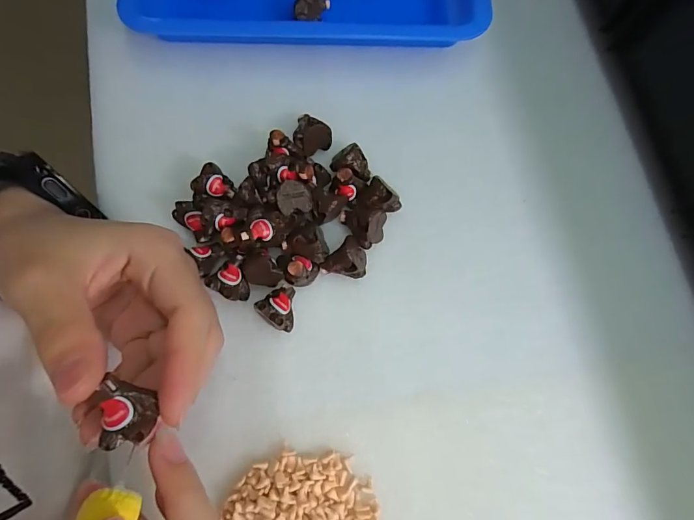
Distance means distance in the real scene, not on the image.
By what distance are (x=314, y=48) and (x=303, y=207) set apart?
0.12 meters

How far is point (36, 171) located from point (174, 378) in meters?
0.13

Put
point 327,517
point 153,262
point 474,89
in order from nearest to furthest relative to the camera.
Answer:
point 153,262 < point 327,517 < point 474,89

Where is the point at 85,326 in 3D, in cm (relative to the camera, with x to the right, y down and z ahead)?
(-9.1, 2.3, 14.1)

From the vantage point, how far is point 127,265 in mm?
165

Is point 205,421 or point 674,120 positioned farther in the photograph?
point 674,120

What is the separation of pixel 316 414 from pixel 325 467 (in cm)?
2.7

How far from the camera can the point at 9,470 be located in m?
0.17

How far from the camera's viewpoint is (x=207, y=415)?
20.3cm

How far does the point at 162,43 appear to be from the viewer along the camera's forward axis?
263mm

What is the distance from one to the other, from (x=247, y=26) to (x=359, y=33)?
65 millimetres

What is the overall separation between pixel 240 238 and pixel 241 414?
0.296 feet

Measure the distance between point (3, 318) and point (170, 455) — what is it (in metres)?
0.11

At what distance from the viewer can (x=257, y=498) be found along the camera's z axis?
0.19m

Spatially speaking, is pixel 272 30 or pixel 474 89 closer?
pixel 272 30

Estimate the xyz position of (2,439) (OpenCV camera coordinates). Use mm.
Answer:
(-146, 76, 172)

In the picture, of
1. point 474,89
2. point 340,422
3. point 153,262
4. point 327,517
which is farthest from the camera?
point 474,89

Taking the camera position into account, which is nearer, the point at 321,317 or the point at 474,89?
the point at 321,317

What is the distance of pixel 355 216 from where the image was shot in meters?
0.22

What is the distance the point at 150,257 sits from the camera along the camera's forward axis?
0.17 meters

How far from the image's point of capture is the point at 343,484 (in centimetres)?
19.7

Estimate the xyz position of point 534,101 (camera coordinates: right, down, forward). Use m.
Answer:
(0.136, -0.115, 0.294)

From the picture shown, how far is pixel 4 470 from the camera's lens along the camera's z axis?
16.9 centimetres
